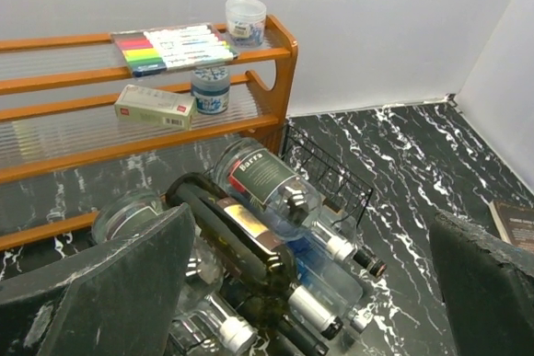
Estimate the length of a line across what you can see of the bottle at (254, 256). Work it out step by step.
Real size ~ 29.3 cm
Opposite edges: (176, 182), (336, 334)
Size in pixels = sqrt((336 - 176)**2 + (334 - 182)**2) = 221 px
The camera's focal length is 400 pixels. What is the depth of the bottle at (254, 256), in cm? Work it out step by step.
Distance from the camera = focal length * real size / size in pixels = 400 * 29.3 / 221 = 53.0 cm
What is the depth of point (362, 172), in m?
0.885
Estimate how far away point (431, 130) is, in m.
1.049
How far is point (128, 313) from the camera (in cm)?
9.7
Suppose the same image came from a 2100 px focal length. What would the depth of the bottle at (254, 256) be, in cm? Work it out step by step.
Distance from the camera = focal length * real size / size in pixels = 2100 * 29.3 / 221 = 278.4 cm
